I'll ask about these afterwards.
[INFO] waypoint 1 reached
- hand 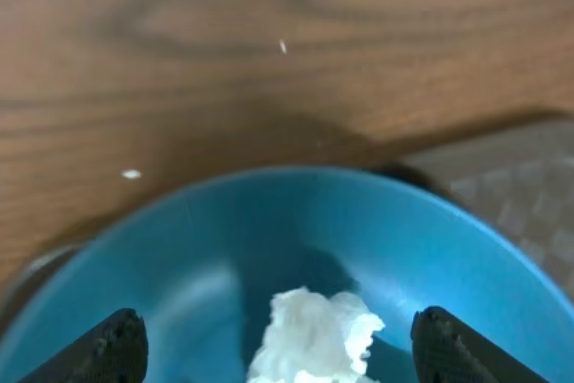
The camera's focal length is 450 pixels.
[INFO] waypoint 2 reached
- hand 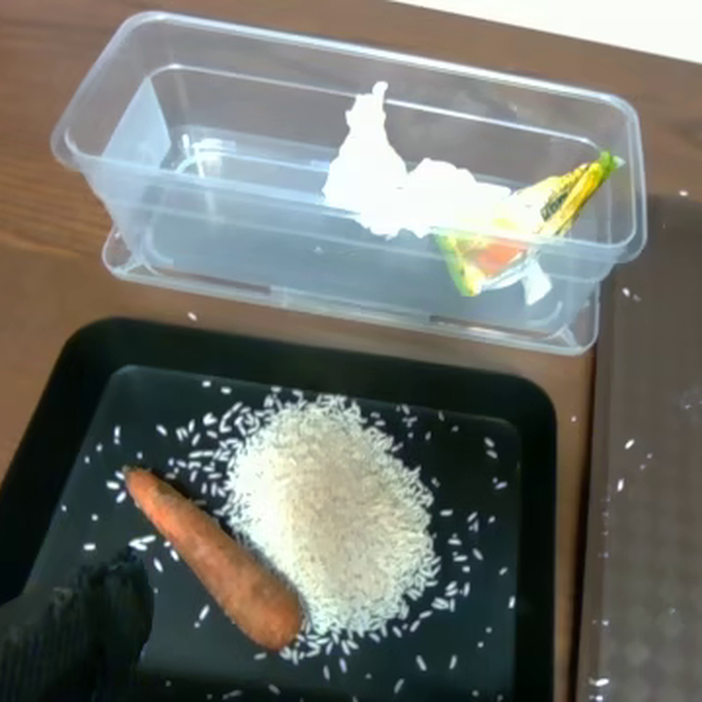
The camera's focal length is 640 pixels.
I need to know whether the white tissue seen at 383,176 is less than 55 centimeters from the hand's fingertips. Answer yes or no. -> yes
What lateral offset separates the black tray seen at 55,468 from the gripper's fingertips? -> 19.8 centimeters to the left
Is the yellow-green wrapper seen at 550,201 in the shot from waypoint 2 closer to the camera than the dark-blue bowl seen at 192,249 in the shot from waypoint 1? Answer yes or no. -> no
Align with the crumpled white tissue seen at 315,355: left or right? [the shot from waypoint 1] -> right
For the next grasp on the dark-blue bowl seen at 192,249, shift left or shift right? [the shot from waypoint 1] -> left
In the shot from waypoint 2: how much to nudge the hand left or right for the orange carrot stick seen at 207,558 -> 10.7 centimeters to the left
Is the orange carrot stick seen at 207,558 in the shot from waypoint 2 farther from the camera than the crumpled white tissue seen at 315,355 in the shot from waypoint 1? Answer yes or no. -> yes
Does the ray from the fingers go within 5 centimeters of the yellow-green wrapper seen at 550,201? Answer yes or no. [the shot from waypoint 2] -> no
